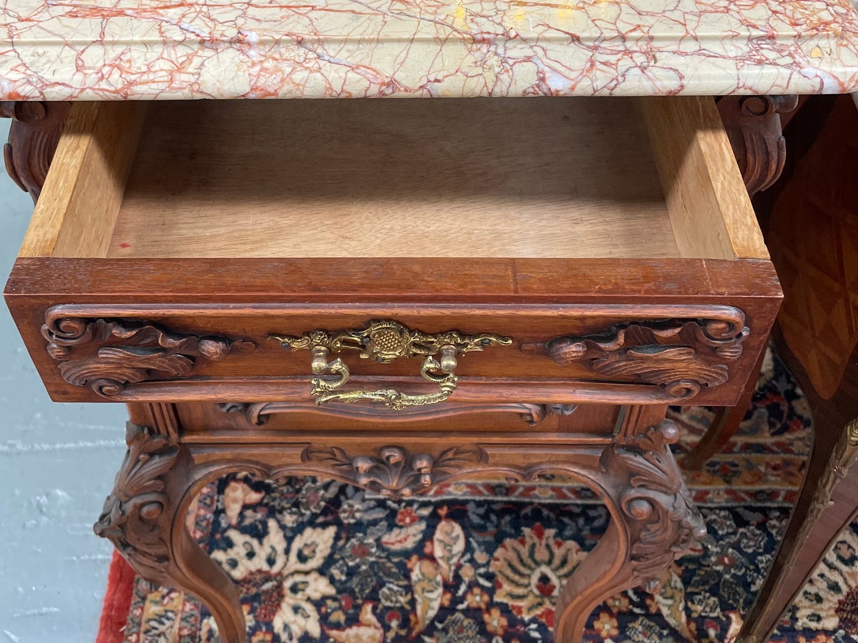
is pixel (x=799, y=301) behind pixel (x=660, y=32) depth-wise
(yes/no)
Answer: yes
is pixel (x=450, y=456) behind the brass drawer handle at (x=386, y=351) depth-wise
(yes/no)
Answer: yes
is the open wooden drawer behind pixel (x=573, y=225) depth-wise
(yes/no)
Answer: no
Give an estimate of the distance between the brass drawer handle at (x=386, y=351) and pixel (x=450, y=456). Give it in cm. Round it. Spell it out.
Answer: fifteen centimetres
